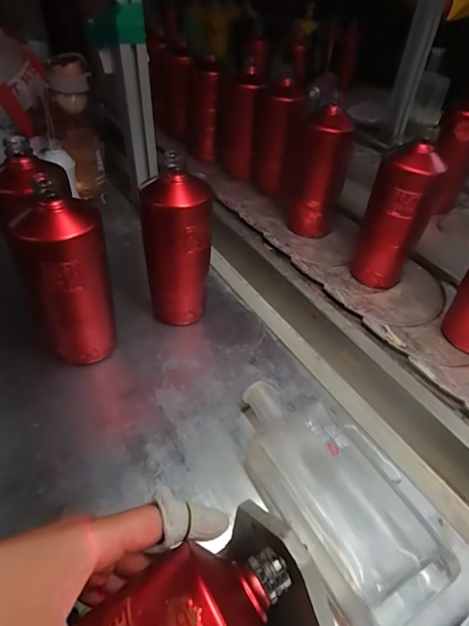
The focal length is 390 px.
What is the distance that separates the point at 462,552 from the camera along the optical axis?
349 millimetres

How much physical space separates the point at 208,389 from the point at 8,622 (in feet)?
0.977

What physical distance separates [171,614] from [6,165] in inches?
16.58

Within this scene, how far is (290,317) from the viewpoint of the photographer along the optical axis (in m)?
0.589

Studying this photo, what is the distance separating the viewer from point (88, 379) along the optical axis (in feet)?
1.465

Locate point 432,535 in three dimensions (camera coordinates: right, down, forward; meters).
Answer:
(0.162, 0.181, 0.317)

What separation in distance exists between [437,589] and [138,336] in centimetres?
39.6

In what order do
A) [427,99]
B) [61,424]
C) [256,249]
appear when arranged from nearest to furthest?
1. [61,424]
2. [256,249]
3. [427,99]

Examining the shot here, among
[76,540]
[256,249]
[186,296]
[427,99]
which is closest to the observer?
[76,540]

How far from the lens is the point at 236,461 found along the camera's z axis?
0.398m

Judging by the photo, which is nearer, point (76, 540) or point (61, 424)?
point (76, 540)

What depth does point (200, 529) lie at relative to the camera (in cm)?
23.8

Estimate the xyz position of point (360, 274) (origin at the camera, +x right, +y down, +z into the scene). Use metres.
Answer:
(0.187, -0.057, 0.574)

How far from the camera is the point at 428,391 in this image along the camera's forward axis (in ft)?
1.427

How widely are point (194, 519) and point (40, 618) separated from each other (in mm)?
90

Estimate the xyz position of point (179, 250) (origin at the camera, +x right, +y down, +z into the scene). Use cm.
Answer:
(-6.3, -7.2, 44.7)

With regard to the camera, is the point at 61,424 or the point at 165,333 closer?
the point at 61,424

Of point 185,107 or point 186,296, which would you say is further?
point 185,107

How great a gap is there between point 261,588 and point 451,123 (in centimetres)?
74.4

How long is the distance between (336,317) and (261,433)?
206 mm

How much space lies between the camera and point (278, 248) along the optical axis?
63.6 centimetres

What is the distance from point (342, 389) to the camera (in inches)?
20.11

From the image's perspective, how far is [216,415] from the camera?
436 mm
